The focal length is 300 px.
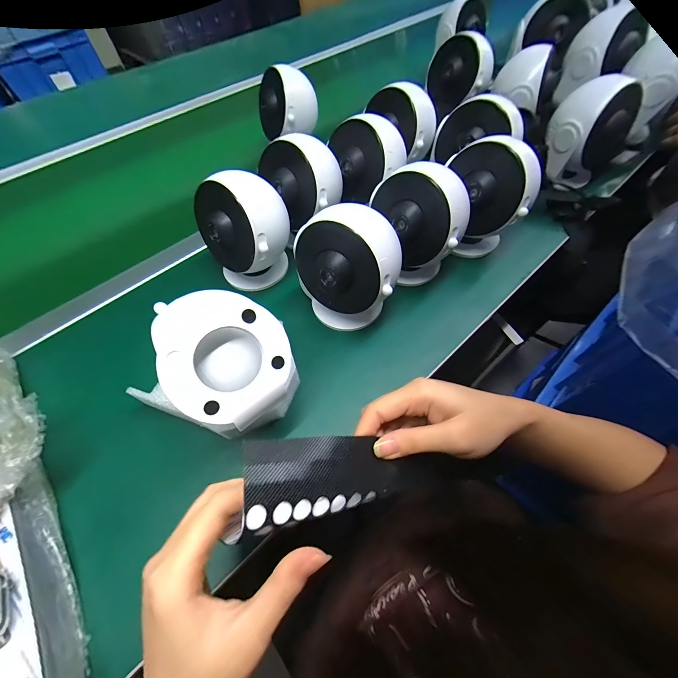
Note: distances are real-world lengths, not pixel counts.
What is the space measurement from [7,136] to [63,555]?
3.558 feet

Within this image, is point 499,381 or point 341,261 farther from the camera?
point 499,381

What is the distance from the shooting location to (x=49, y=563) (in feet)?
0.748

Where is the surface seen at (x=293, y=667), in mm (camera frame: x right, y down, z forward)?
(-41, 291, 265)

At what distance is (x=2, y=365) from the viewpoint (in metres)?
0.314

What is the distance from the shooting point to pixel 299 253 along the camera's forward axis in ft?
1.008

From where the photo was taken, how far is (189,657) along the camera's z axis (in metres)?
0.126

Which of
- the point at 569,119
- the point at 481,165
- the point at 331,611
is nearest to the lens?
the point at 331,611

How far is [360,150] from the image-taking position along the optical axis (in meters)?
0.368

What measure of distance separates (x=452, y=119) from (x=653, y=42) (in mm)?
282

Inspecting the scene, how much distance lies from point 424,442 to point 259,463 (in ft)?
0.329

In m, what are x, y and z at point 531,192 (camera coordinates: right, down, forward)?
(0.208, -0.158, 0.322)

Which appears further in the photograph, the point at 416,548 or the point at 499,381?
the point at 499,381

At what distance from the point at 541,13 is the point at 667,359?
569mm

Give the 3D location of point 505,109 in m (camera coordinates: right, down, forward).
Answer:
(0.203, -0.280, 0.365)

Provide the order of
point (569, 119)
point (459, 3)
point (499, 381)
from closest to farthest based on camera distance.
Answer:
point (569, 119) < point (459, 3) < point (499, 381)

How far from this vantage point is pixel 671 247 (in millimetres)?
289

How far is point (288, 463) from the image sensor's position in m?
0.164

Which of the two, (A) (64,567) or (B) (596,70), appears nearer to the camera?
(A) (64,567)

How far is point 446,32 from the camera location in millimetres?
631

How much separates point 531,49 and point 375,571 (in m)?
0.739

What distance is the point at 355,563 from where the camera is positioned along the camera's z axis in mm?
327

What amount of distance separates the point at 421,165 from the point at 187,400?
312 millimetres
